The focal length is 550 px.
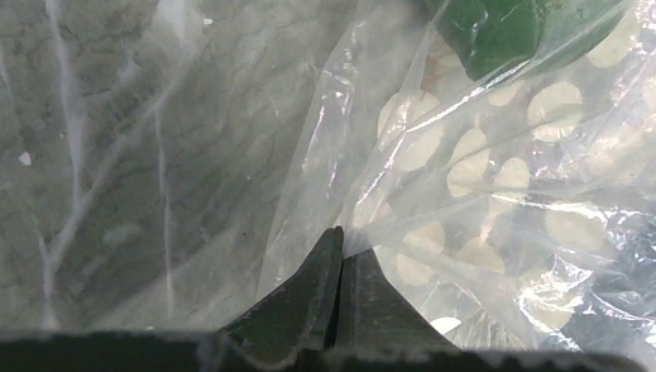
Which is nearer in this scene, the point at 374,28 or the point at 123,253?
the point at 123,253

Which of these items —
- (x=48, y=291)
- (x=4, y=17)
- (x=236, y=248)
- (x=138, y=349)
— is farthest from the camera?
(x=236, y=248)

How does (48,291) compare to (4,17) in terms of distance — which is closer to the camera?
(4,17)

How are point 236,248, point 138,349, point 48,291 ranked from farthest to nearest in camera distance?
point 236,248 > point 48,291 > point 138,349

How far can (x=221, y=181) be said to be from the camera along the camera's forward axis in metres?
0.155

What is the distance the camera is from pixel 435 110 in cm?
18.2

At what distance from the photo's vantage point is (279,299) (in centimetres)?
9.7

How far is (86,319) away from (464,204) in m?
0.121

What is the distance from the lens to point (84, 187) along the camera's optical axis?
13.2 centimetres

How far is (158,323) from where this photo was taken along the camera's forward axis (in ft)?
0.512

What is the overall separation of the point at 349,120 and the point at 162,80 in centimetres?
6.3

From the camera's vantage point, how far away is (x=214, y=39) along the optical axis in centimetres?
14.1

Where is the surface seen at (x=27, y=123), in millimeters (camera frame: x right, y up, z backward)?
(-63, 13, -120)

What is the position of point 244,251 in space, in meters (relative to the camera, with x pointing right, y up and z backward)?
(-0.025, -0.020, -0.168)

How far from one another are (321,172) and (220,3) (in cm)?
6.2

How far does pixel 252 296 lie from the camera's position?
0.176 metres

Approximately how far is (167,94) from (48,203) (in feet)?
0.120

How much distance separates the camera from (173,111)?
140 millimetres

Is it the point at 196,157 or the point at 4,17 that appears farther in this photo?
the point at 196,157

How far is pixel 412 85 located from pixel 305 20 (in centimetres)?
4.6

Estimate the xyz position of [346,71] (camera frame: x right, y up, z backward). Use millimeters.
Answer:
(6, 36, -172)

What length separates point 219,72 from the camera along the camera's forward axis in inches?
5.71
